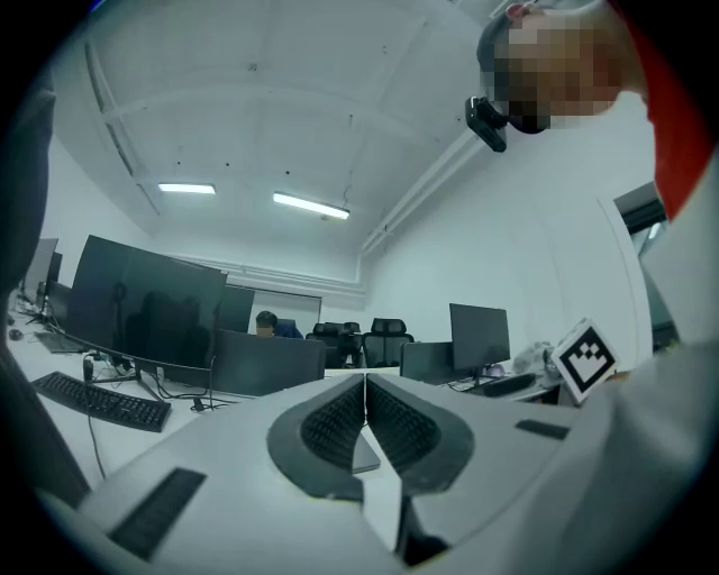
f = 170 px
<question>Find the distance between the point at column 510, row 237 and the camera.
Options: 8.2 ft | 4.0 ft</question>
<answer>4.0 ft</answer>
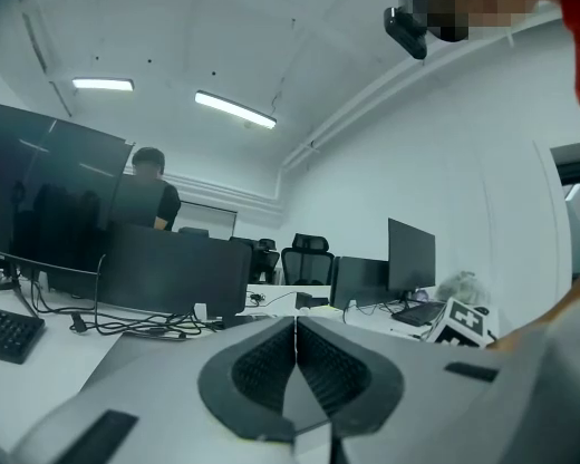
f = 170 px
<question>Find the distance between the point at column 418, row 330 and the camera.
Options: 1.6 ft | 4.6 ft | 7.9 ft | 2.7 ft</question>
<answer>1.6 ft</answer>
